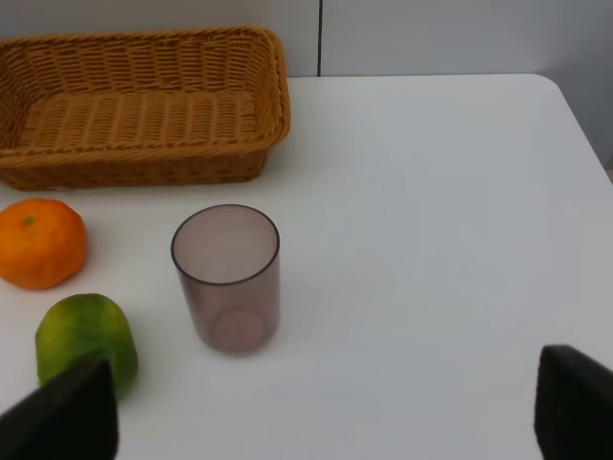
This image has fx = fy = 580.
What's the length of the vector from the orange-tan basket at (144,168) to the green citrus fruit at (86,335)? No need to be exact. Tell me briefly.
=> Around 19 cm.
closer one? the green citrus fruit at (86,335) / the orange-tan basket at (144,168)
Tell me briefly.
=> The green citrus fruit, I think.
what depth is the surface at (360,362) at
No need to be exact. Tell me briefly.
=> About 42 cm from the camera.
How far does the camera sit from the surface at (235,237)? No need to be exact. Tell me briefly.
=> Depth: 40 cm.
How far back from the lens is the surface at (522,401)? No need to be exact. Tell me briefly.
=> Estimated at 40 cm.
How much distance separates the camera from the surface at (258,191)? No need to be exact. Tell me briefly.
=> It's roughly 55 cm from the lens.
